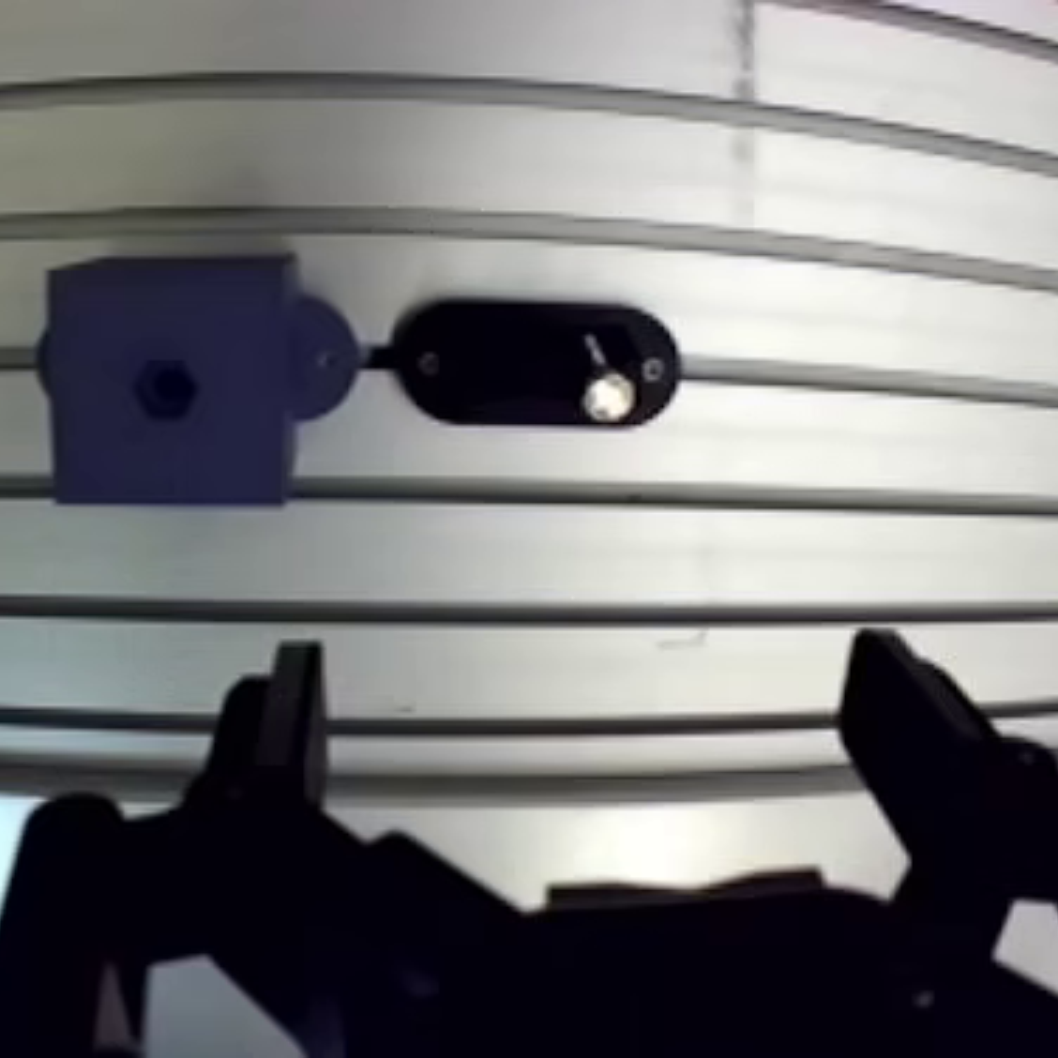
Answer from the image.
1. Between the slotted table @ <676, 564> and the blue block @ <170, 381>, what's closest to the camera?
blue block
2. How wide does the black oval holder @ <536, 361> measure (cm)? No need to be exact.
5
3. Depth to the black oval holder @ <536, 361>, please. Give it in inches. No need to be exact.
15
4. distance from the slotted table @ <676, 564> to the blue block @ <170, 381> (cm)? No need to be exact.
21
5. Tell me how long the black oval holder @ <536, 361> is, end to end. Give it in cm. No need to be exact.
12
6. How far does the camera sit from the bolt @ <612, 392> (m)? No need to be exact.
0.35
